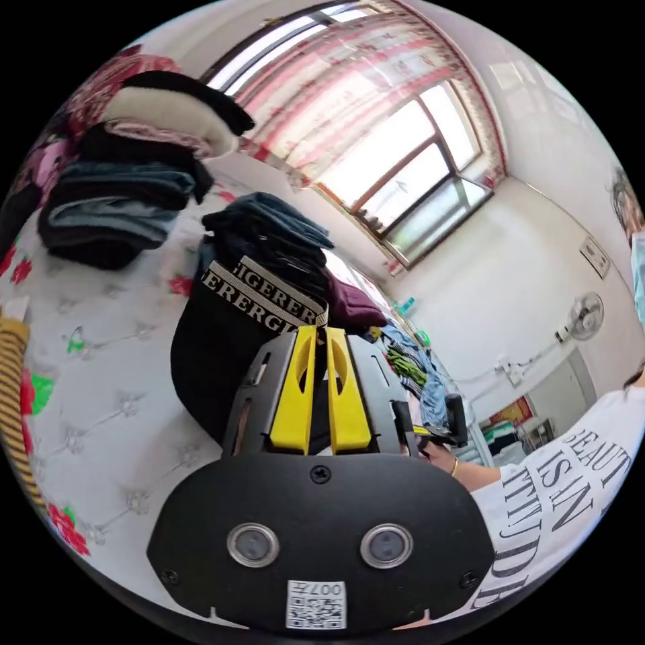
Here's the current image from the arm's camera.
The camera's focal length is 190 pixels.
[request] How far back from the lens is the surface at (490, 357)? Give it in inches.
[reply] ~69.6 in
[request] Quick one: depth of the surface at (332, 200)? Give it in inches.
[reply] ~66.8 in
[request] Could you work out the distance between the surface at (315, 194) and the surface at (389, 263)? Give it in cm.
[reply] ~144.5 cm
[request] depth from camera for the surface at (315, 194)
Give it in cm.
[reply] ~159.4 cm
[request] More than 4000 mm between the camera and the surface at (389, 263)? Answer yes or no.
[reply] no
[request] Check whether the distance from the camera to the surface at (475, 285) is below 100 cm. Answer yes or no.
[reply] no
